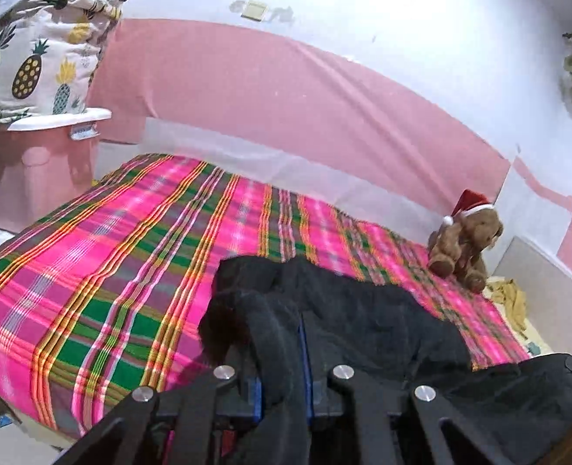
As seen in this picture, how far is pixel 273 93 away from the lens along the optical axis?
3.106 ft

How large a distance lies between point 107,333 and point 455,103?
1409mm

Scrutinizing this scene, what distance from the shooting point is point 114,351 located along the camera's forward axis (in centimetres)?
24.3

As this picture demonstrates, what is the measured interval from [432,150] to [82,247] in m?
1.27

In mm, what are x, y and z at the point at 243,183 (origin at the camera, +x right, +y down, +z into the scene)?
(-160, -185, 986)

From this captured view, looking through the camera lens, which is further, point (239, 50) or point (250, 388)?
point (239, 50)

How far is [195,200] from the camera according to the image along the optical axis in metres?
0.72

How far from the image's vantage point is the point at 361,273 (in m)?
0.73

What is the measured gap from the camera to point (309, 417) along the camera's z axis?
6.1 centimetres

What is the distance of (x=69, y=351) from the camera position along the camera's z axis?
207mm

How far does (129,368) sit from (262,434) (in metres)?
0.27

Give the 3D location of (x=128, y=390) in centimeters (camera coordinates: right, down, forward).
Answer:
(-16.7, 16.5, 21.0)

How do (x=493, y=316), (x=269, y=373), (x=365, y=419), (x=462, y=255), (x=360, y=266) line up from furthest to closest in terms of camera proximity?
1. (x=462, y=255)
2. (x=493, y=316)
3. (x=360, y=266)
4. (x=269, y=373)
5. (x=365, y=419)

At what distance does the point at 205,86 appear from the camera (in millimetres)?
923

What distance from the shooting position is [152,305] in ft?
1.10

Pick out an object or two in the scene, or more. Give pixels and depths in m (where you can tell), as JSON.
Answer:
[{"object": "pink cabinet", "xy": [37, 168]}, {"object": "red Santa hat", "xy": [471, 200], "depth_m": 0.970}, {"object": "pineapple-print bag", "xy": [32, 59]}, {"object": "large black garment", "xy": [373, 316]}]

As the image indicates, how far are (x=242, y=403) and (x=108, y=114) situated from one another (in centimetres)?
88.9

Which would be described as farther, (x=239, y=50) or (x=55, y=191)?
(x=239, y=50)
